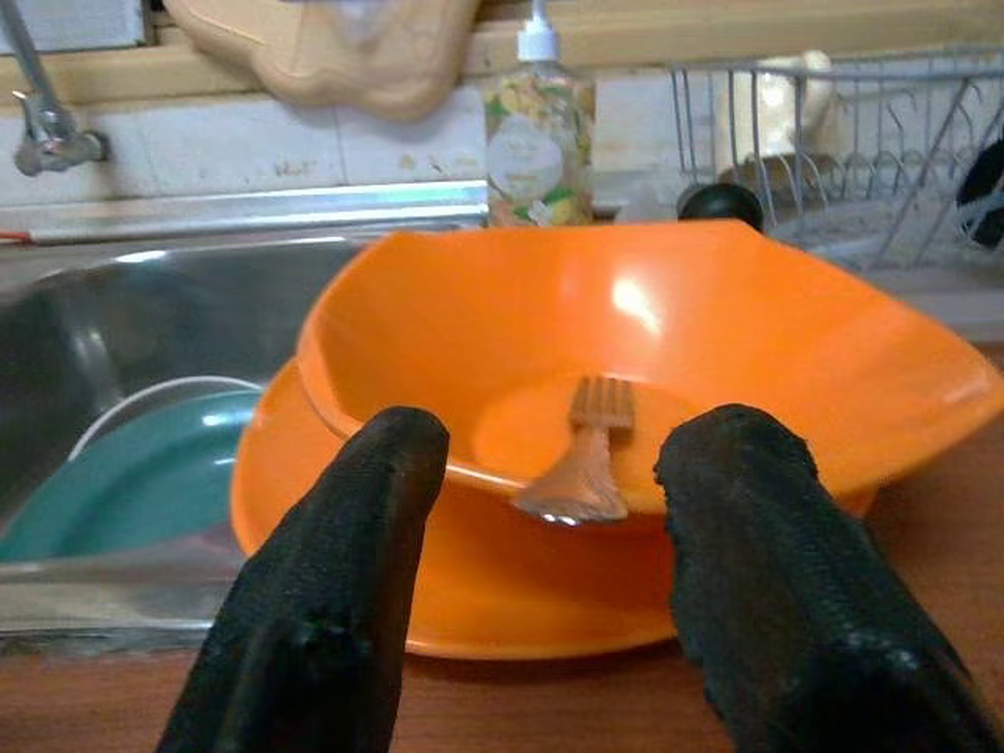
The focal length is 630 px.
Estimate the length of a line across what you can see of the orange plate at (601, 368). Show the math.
Actual size: about 17.6 cm
Opposite edges: (304, 380), (979, 355)
Size in the image = sqrt((979 - 304)^2 + (380 - 355)^2) = 675 px
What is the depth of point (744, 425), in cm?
8.9
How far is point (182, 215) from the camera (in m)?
0.592
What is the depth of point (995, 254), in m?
0.353
